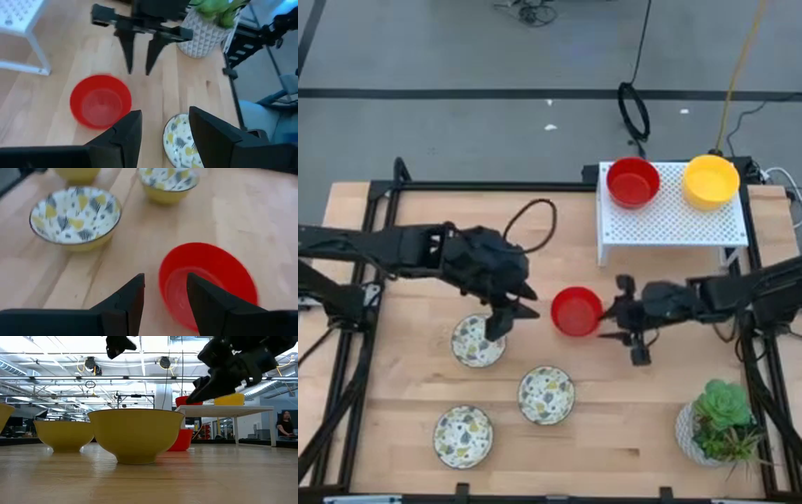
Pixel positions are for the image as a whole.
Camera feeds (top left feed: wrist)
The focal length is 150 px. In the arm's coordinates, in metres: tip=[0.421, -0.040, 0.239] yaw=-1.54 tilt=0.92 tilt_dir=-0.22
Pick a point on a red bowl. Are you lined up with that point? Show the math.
Red bowl: at (100, 100)
Spot straight below the gripper: (120, 152)
Error right in the picture: about -0.056 m
Error up in the picture: about 0.103 m
Picture right, in the arm's axes = (cos(yaw), sin(yaw)) = (cos(-1.54), sin(-1.54)) = (0.031, -1.000)
Picture up, in the arm's axes = (-sin(yaw), cos(yaw)) = (1.000, 0.031)
Move = error right * picture right + error up * picture up = -0.056 * (0.031, -1.000) + 0.103 * (1.000, 0.031) = (0.101, 0.059) m
Target = tip + move = (0.421, -0.040) + (0.101, 0.059) = (0.522, 0.019) m
Distance to move = sqrt(0.101^2 + 0.059^2) = 0.117 m
Lined up (within 0.02 m)? 0.117 >= 0.02, so no
